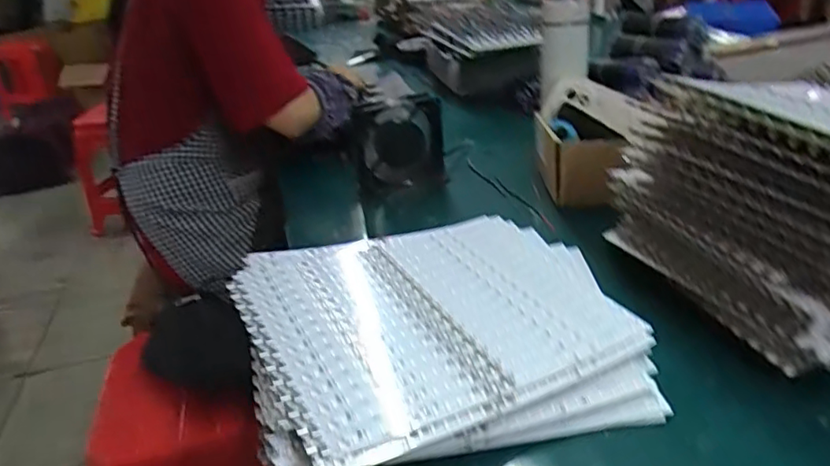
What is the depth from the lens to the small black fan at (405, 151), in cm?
86.1
